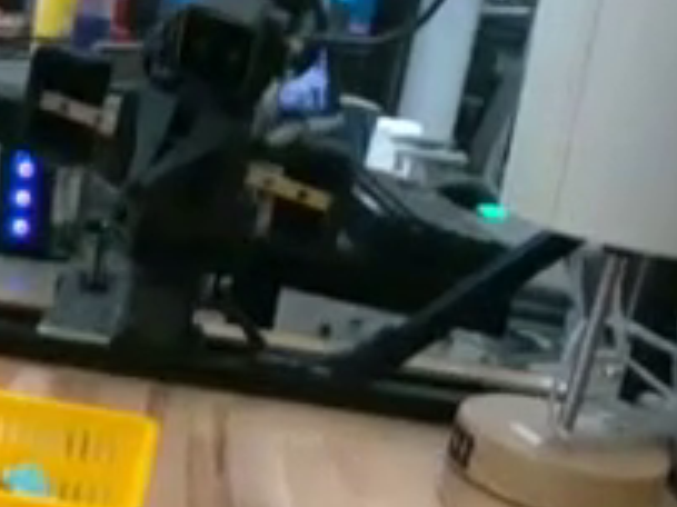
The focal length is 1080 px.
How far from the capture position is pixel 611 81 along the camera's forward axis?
2.005ft

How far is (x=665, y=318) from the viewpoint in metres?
0.699

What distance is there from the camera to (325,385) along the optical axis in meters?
0.709

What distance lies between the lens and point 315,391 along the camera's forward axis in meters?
0.708

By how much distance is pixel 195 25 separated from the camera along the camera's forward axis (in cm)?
55.4

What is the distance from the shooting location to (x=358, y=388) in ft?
2.344
